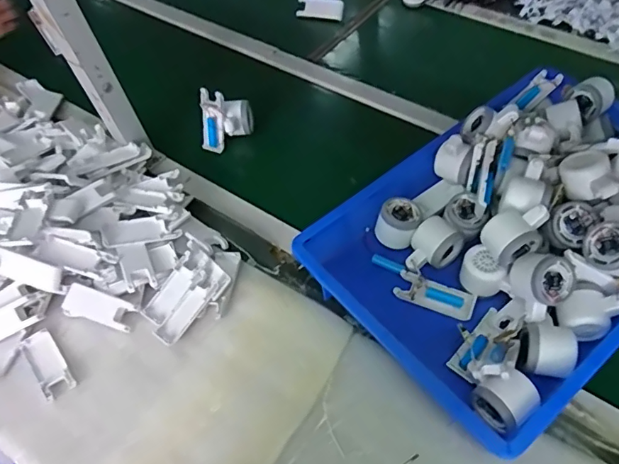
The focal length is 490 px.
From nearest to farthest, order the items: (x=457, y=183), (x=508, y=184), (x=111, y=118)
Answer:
(x=508, y=184) < (x=457, y=183) < (x=111, y=118)

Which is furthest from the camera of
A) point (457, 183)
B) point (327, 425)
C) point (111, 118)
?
point (111, 118)

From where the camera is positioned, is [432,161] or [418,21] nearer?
[432,161]

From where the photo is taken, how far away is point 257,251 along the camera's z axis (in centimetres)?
72.4

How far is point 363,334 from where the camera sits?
625mm

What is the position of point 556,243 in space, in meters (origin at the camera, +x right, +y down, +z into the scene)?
(0.310, 0.014, 0.592)

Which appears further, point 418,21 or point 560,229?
point 418,21

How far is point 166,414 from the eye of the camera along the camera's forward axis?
591 millimetres

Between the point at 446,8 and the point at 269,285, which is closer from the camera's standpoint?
the point at 269,285

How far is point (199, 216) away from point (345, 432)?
14.96 inches

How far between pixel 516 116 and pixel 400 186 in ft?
0.62

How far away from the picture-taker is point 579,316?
1.815ft

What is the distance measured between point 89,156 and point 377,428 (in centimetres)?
61.0

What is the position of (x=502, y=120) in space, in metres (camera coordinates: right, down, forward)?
(0.273, -0.158, 0.681)

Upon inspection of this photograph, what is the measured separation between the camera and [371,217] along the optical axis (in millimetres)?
703

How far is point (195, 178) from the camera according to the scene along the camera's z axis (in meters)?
0.82

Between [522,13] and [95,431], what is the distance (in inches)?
42.43

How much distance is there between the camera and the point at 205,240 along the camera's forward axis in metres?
0.72

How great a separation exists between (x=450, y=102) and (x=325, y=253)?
0.54 meters

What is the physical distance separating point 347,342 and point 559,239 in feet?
0.97

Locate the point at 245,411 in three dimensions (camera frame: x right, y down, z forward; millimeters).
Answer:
(-76, 216, 582)

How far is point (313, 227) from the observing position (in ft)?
2.15

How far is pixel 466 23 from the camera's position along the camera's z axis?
104.9cm
